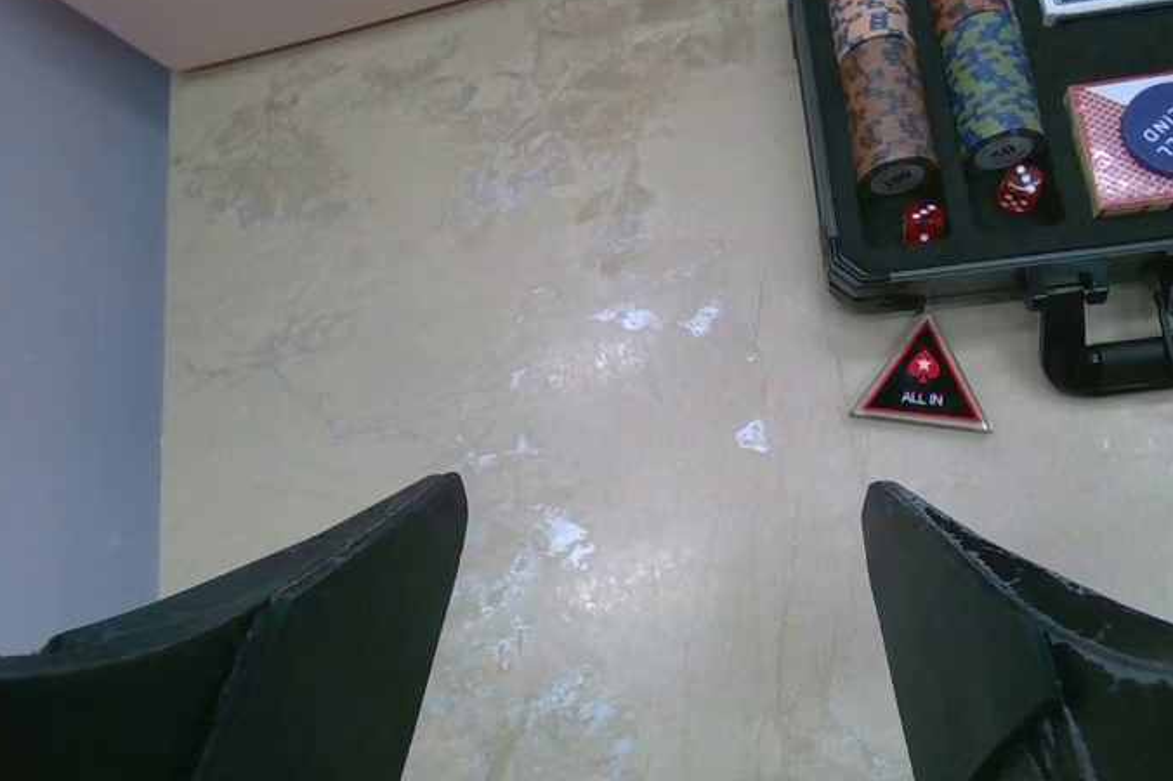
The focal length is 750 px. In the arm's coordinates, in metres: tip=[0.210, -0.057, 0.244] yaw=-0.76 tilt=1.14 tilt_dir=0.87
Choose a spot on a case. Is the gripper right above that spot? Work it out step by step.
Case: pixel (1050, 255)
Spot straight below the gripper: (750, 557)
Error right in the picture ≈ 0.143 m
Error up in the picture ≈ 0.129 m
Picture right, in the arm's axes = (cos(yaw), sin(yaw)) = (cos(-0.76), sin(-0.76)) = (0.725, -0.689)
Picture up, in the arm's axes = (-sin(yaw), cos(yaw)) = (0.689, 0.725)
Move = error right * picture right + error up * picture up = 0.143 * (0.725, -0.689) + 0.129 * (0.689, 0.725) = (0.193, -0.005) m
Target = tip + move = (0.210, -0.057) + (0.193, -0.005) = (0.403, -0.062) m
Length of the move = sqrt(0.193^2 + (-0.005)^2) = 0.193 m
Lined up (within 0.02 m)? 0.193 >= 0.02, so no
